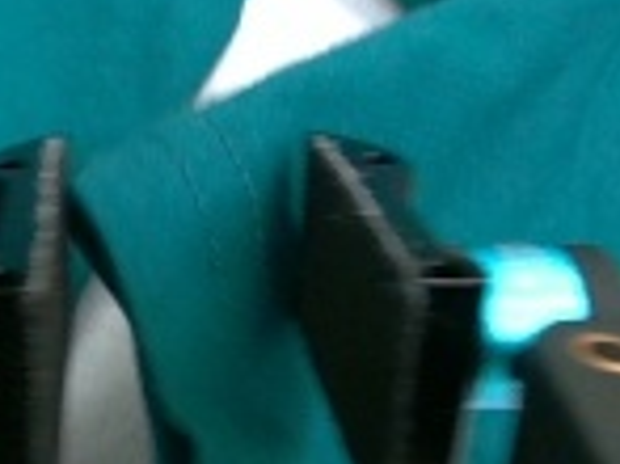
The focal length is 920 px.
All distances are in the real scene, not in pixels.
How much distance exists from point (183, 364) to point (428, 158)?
4.4cm

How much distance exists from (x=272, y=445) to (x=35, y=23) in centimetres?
8.5

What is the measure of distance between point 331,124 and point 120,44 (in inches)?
2.00

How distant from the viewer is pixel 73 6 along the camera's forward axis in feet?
0.481

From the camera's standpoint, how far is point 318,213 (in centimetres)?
10.0

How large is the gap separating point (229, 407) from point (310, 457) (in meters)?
0.014

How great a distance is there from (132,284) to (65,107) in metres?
0.055

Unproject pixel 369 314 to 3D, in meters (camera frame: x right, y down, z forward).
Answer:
(0.005, 0.008, 0.088)

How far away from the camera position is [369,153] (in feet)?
0.332

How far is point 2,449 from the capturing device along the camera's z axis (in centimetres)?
7.8

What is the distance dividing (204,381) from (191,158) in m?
0.025

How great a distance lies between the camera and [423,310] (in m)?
0.081

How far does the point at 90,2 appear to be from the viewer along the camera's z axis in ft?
0.484

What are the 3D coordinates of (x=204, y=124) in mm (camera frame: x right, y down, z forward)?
(-12, -12, 102)

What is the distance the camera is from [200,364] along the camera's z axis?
0.092m

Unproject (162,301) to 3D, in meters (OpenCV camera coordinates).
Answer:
(-0.015, 0.007, 0.092)

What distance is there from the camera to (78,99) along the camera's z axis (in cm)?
13.7

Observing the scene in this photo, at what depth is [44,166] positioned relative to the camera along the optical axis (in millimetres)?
93
